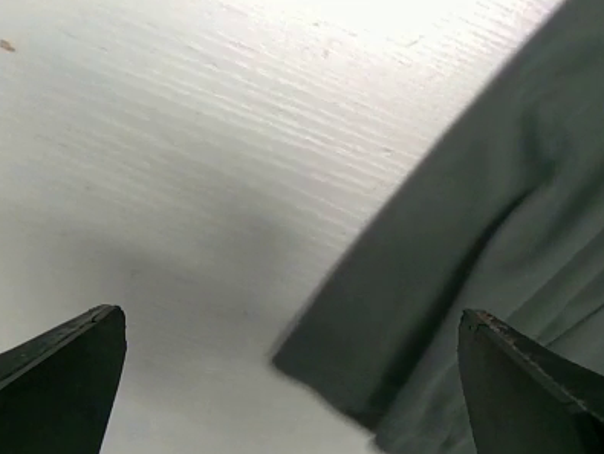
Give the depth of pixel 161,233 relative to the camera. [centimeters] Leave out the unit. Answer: 26.7
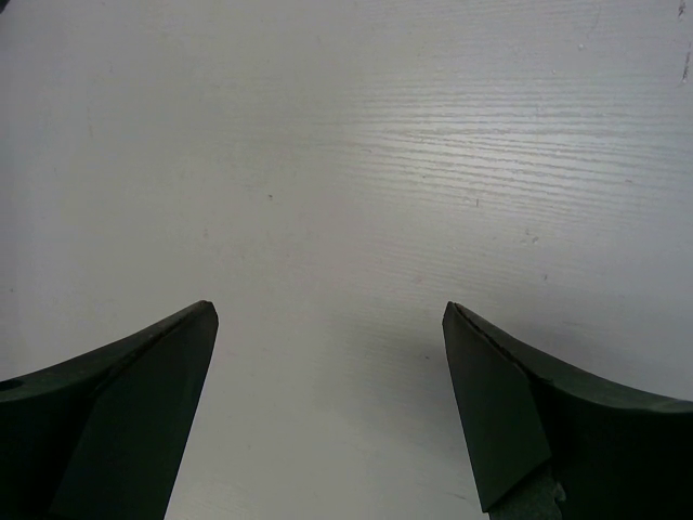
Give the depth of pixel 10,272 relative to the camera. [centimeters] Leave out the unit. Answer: 46.5
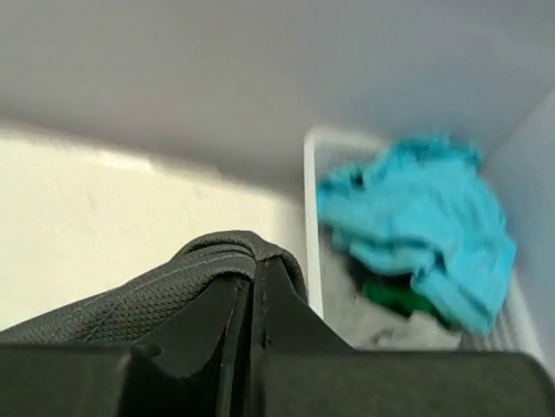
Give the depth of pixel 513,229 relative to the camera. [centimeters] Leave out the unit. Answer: 62.4
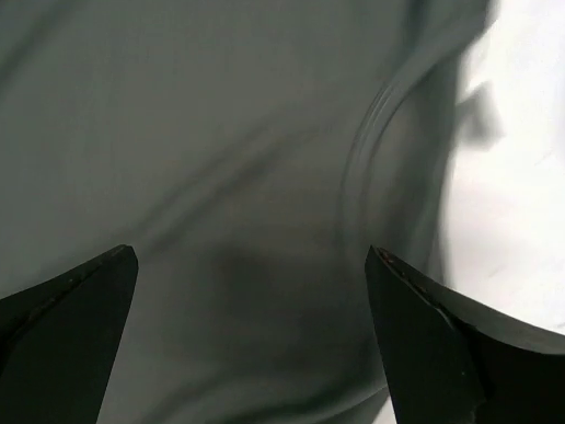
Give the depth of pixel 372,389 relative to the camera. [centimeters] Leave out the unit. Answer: 24.6
